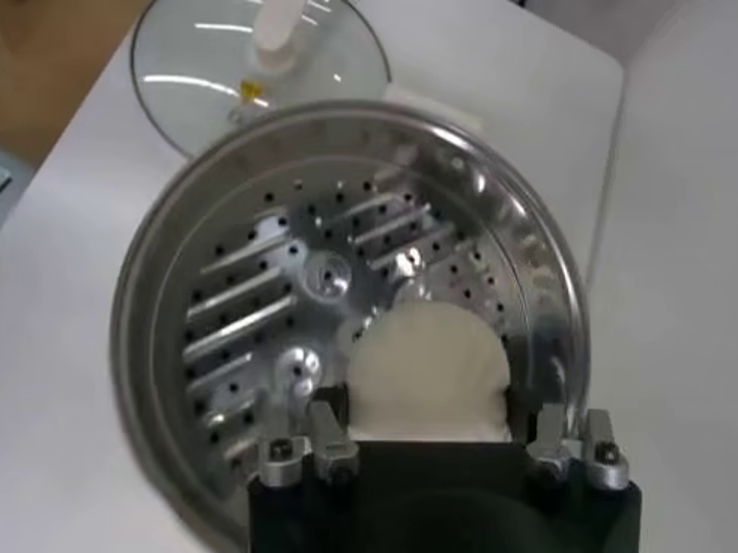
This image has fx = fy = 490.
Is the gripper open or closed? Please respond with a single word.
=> Open
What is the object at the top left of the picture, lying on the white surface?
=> It is a transparent lid with a white handle.
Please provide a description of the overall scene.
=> A gripper is positioned over a round metal steamer with a perforated base, and a smooth, pale, rounded item is located between its fingers. A transparent lid with a white handle rests beside the steamer on a white surface.
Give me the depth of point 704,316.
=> 14.8 in
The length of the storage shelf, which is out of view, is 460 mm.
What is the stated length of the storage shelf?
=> The stated length of the storage shelf is 460 mm.
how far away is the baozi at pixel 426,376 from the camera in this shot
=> 8.6 in
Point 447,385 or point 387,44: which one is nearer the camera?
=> Point 447,385
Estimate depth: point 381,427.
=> 8.6 in
